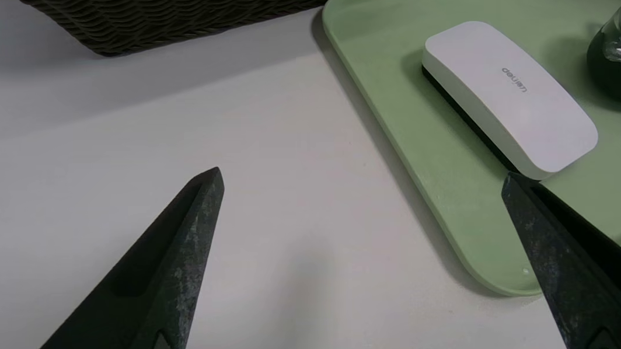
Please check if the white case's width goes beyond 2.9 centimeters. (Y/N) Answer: Y
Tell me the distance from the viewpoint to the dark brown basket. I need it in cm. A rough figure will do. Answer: 25
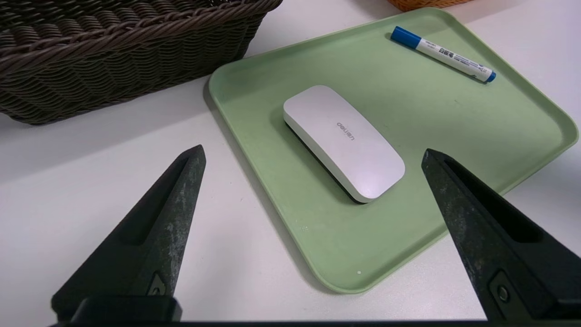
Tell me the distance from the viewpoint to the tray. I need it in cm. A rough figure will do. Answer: 33
